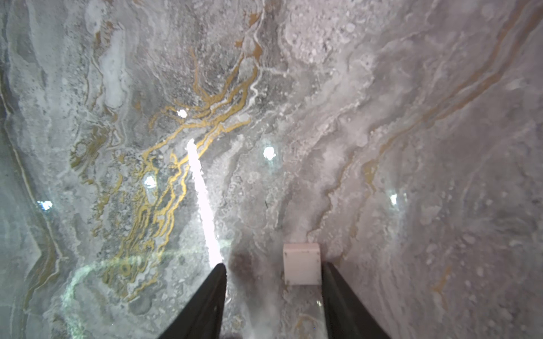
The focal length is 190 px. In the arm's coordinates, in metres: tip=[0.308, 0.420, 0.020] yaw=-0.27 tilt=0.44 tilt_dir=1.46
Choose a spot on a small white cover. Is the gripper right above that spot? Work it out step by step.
Small white cover: pixel (300, 264)
Spot straight below the gripper: (273, 269)
Error right in the image ≈ 0.014 m
Error up in the image ≈ 0.005 m
Image right, in the arm's axes = (cos(yaw), sin(yaw)) = (cos(-0.27), sin(-0.27)) = (0.964, -0.267)
Image up, in the arm's axes = (-sin(yaw), cos(yaw)) = (0.267, 0.964)
Move = error right × image right + error up × image up = 0.014 × (0.964, -0.267) + 0.005 × (0.267, 0.964) = (0.015, 0.001) m
Target = tip + move = (0.308, 0.420) + (0.015, 0.001) = (0.323, 0.421) m
Distance to move = √(0.015² + 0.001²) = 0.015 m
Lined up (within 0.02 m)? 0.015 < 0.02, so yes
